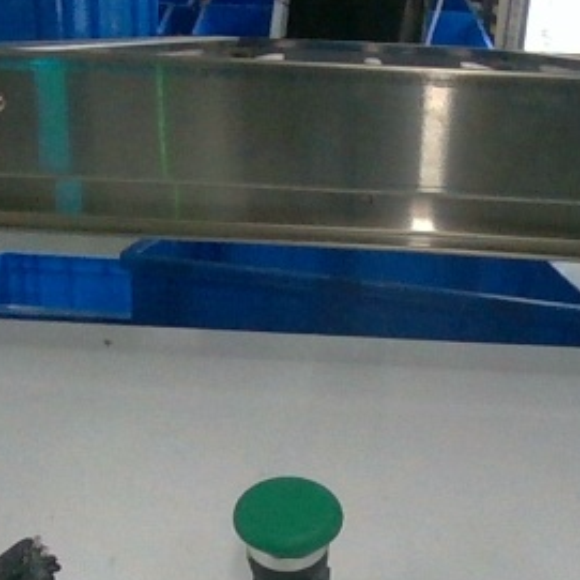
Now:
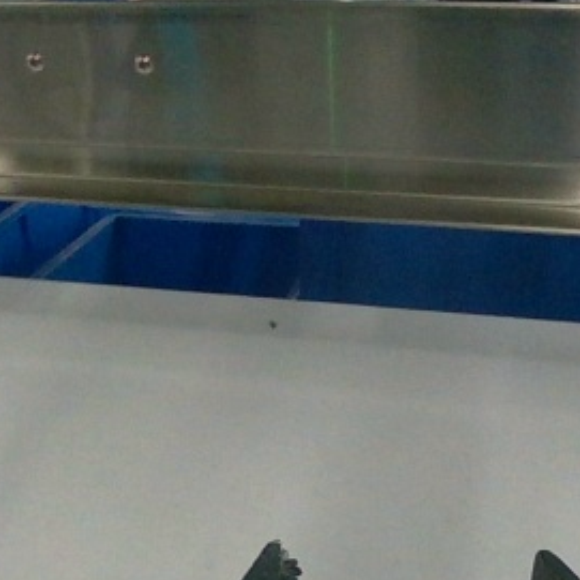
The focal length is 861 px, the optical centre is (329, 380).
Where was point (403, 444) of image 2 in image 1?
[224, 425]
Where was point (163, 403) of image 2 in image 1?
[5, 403]
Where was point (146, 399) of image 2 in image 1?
out of view
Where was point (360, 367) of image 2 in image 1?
[187, 372]
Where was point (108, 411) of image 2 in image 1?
out of view
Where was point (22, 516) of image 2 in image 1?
out of view
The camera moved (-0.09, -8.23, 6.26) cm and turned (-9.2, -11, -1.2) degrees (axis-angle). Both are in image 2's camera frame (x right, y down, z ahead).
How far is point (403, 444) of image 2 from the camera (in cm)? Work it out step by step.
Same point in image 1: (224, 425)
Lens distortion: small
Without the rotation = (224, 425) rotated by (9.2, 11, 1.2) degrees = (391, 286)
Disparity in y = 286 − 444 = -158 px
Pixels from centre = 286 − 380 = -94 px
Depth = (focal length × move down − pixels from centre × move ahead) / disparity = (861 × (-8.23) − (-94) × 6.26) / (-158) = (-7086.03 − (-588.44)) / (-158) = -6497.59 / (-158) = 41.1 cm
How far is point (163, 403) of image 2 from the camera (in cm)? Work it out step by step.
Same point in image 1: (5, 403)
Lens distortion: small
Without the rotation = (5, 403) rotated by (9.2, 11, 1.2) degrees = (182, 261)
Disparity in y = 261 − 403 = -142 px
Pixels from centre = 261 − 380 = -119 px
Depth = (focal length × move down − pixels from centre × move ahead) / disparity = (861 × (-8.23) − (-119) × 6.26) / (-142) = (-7086.03 − (-744.94)) / (-142) = -6341.09 / (-142) = 44.7 cm
